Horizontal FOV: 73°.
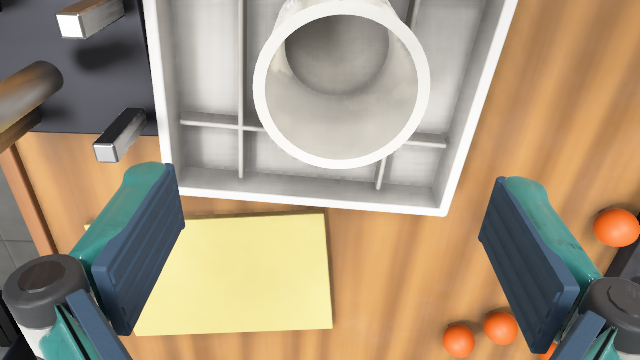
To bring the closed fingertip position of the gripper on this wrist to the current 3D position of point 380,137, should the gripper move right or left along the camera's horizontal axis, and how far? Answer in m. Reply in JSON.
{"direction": "right", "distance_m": 0.030}

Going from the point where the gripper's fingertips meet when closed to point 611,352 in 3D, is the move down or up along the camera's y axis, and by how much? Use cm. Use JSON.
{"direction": "down", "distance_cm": 2.8}

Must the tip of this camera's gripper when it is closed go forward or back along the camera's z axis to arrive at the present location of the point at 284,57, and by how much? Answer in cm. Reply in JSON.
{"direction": "forward", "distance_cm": 15.1}

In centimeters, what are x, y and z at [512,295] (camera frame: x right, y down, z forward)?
(5.1, 3.1, 11.5)

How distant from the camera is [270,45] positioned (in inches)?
8.13

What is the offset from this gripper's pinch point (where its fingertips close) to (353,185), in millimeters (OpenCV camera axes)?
(24, -2, 219)

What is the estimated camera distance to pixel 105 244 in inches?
3.94

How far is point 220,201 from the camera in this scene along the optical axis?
38.6cm

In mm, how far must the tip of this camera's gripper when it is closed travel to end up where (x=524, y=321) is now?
62

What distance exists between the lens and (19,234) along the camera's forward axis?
1.393 metres

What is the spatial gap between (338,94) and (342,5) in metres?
0.113

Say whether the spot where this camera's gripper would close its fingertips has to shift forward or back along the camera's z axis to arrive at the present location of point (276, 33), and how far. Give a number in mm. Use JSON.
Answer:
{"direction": "forward", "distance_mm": 67}

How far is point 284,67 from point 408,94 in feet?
0.293

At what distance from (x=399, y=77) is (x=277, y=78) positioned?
73 millimetres

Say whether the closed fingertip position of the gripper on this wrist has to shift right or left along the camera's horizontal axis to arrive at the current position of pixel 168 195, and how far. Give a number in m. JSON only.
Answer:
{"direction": "left", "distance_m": 0.049}

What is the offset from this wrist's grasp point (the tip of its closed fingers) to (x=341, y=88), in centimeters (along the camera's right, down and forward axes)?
(1.1, -7.1, 16.9)

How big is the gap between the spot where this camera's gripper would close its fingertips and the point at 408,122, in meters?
0.108

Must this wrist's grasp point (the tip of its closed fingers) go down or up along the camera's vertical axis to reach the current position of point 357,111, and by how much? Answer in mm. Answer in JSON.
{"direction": "up", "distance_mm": 51}

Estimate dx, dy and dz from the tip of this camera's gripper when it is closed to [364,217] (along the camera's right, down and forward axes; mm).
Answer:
(37, 28, 259)

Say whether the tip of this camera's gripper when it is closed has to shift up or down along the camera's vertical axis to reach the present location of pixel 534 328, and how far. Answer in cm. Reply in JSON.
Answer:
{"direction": "down", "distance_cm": 3.0}
